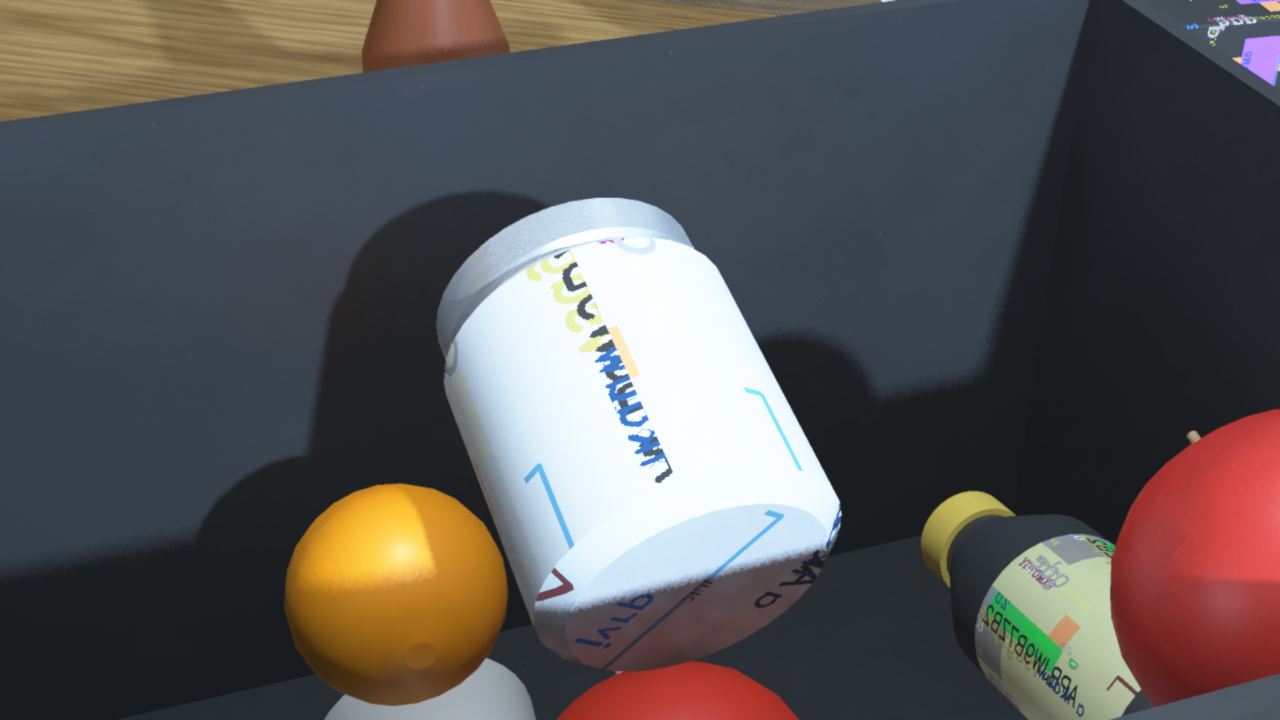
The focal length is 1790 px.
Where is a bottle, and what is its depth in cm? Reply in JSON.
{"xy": [1033, 607], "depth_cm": 48.0}
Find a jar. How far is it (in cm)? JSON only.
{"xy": [629, 438], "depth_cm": 41.2}
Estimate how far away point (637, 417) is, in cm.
41.5
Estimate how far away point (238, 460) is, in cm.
55.8
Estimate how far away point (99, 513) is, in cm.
55.2
